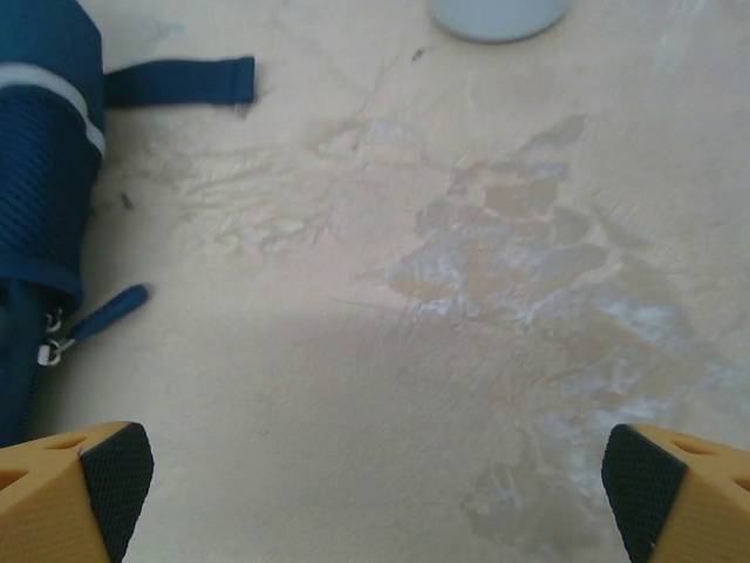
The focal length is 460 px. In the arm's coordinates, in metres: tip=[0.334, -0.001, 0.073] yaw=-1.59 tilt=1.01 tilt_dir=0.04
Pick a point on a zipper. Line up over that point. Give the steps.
Zipper: at (125, 302)
Where the gripper would land: (395, 482)
Offset right in the picture ≈ -0.105 m
Offset up in the picture ≈ 0.067 m
Picture right, in the arm's axes = (cos(yaw), sin(yaw)) = (cos(-1.59), sin(-1.59)) = (-0.019, -1.000)
Picture up, in the arm's axes = (-sin(yaw), cos(yaw)) = (1.000, -0.019)
Move = offset right * picture right + offset up * picture up = -0.105 * (-0.019, -1.000) + 0.067 * (1.000, -0.019) = (0.069, 0.104) m
Target = tip + move = (0.334, -0.001) + (0.069, 0.104) = (0.403, 0.103) m
Distance to move = sqrt(0.069^2 + 0.104^2) = 0.125 m
Lined up before moving (within 0.02 m)? 0.125 >= 0.02, so no
